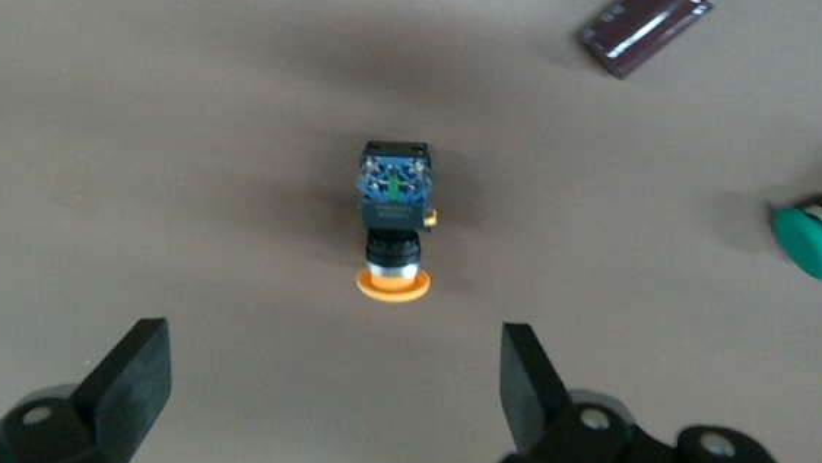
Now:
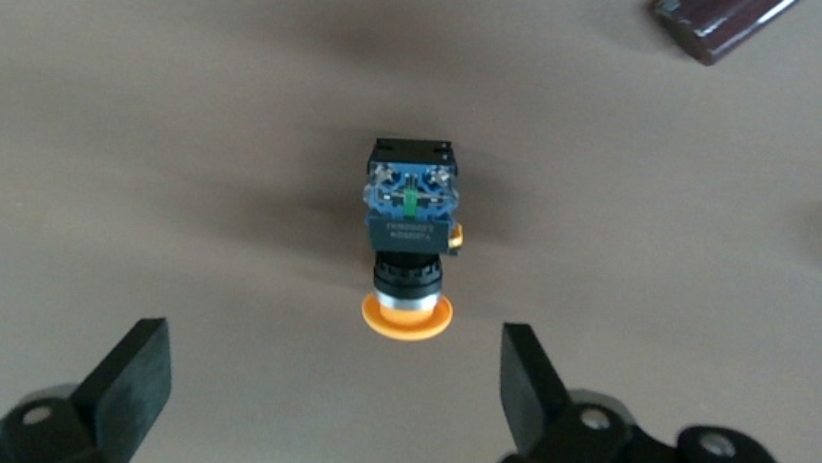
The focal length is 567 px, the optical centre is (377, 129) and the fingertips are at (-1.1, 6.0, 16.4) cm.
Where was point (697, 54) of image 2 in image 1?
[611, 72]
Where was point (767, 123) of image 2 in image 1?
[674, 127]
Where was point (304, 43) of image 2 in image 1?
[307, 65]
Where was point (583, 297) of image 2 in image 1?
[539, 272]
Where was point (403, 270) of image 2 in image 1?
[388, 244]
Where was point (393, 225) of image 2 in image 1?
[380, 207]
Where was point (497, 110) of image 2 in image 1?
[463, 117]
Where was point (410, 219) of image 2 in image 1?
[393, 202]
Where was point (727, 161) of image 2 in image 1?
[646, 157]
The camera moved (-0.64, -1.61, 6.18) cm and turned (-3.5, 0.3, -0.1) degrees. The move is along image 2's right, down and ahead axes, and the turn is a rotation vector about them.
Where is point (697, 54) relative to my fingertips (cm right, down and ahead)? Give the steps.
Match in image 1: (611, 72)
Lens distortion: small
With the camera's turn undone = (611, 72) rotated by (3.5, -0.3, 0.1) degrees = (610, 37)
Shift in x = 610 - 697 = -87 px
Pixels from centre = 610 - 377 = 233 px
Depth = (focal length * move right - pixels from centre * move ahead) / shift = (567 * (-0.64) - 233 * 6.18) / (-87) = (-362.88 - 1439.94) / (-87) = -1802.82 / (-87) = 20.7 cm
Right of the camera = (x - centre x) * depth / focal length = (697 - 377) * 20.7 / 567 = 11.7 cm
Down from the camera = (y - centre y) * depth / focal length = (54 - 129) * 20.7 / 567 = -2.7 cm
From the fingertips = (right, down, depth) - fingertips = (11.7, -2.7, 20.7) - (-1.1, 6.0, 16.4) = (12.8, -8.7, 4.3) cm
Is that point where the fingertips would close? no
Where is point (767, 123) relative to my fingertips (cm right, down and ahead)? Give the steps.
Match in image 1: (674, 127)
Lens distortion: small
With the camera's turn undone = (674, 127) rotated by (3.5, -0.3, 0.1) degrees = (671, 93)
Shift in x = 671 - 767 = -96 px
Pixels from centre = 671 - 377 = 294 px
Depth = (focal length * move right - pixels from centre * move ahead) / shift = (567 * (-0.64) - 294 * 6.18) / (-96) = (-362.88 - 1816.92) / (-96) = -2179.8 / (-96) = 22.7 cm
Right of the camera ≈ 15.8 cm
Down from the camera ≈ -0.2 cm
From the fingertips = (right, down, depth) - fingertips = (15.8, -0.2, 22.7) - (-1.1, 6.0, 16.4) = (16.9, -6.2, 6.3) cm
Is that point where the fingertips would close? no
